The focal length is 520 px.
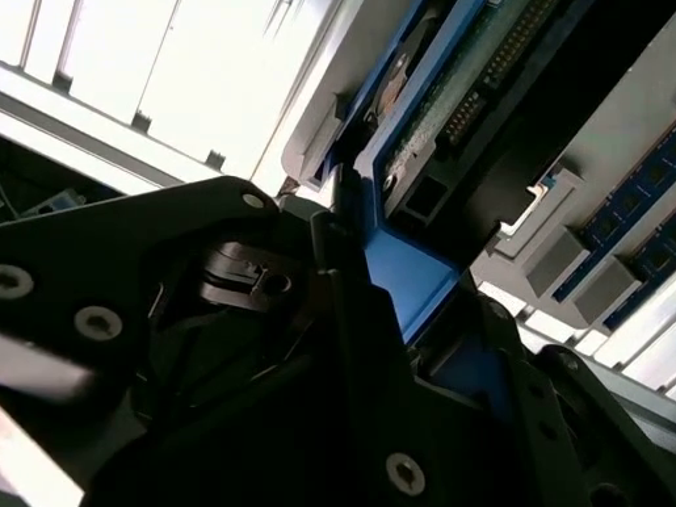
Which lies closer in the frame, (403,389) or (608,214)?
(403,389)

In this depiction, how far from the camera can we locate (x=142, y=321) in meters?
0.071

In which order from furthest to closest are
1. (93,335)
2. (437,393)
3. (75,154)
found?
(75,154) > (437,393) > (93,335)

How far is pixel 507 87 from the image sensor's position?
3.76 inches

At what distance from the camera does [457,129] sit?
103 mm

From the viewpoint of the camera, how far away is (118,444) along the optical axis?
6.4 cm

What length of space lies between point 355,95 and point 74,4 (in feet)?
0.433

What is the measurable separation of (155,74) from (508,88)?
0.200 m

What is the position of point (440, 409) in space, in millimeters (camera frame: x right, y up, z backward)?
(17, -26, -86)

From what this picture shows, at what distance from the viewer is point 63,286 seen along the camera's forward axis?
70 mm

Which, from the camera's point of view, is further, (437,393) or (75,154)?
(75,154)

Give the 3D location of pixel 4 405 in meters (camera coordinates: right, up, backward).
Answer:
(-0.040, -0.018, -0.062)

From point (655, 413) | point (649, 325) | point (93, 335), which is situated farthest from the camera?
point (655, 413)

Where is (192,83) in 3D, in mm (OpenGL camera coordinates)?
(-70, 81, -249)

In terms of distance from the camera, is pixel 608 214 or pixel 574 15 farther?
pixel 608 214

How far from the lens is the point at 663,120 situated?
9.60 inches

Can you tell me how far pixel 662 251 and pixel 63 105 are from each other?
1.014ft

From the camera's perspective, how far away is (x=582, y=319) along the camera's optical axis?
0.988 feet

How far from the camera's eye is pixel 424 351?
12.3 centimetres

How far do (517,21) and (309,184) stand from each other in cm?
17.3

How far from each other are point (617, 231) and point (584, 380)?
16.5 cm

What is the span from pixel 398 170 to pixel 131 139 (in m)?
0.186

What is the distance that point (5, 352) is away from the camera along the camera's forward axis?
61 millimetres
